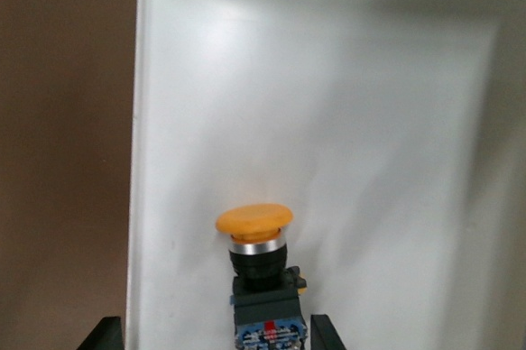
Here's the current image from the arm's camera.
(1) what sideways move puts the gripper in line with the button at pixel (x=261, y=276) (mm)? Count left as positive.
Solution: -23
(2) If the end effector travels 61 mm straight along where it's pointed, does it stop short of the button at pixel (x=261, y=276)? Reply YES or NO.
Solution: NO
